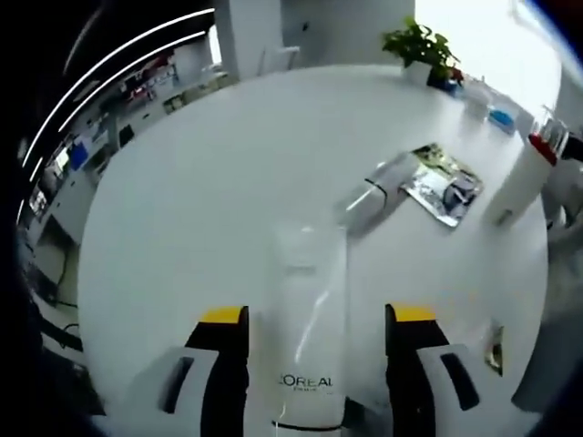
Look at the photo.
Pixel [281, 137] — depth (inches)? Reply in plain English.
The camera sees pixel [281, 137] at a depth of 11.1 inches.
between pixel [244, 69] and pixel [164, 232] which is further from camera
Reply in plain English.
In this photo, of pixel [244, 69] and pixel [164, 232], the more distant one is pixel [244, 69].
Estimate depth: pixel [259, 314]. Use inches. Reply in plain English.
Looking through the camera, pixel [259, 314] is about 5.2 inches away.
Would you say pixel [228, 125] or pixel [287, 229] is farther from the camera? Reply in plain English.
Checking pixel [228, 125] against pixel [287, 229], the farther from the camera turns out to be pixel [228, 125].
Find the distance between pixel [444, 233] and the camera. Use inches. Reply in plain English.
The scene depth at pixel [444, 233] is 6.5 inches.
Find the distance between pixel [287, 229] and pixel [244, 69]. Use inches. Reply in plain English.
The direct distance between pixel [287, 229] and pixel [244, 69] works out to 100.0 inches.
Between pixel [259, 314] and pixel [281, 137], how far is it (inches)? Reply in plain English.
The estimated distance from pixel [259, 314] to pixel [281, 137] is 10.1 inches.
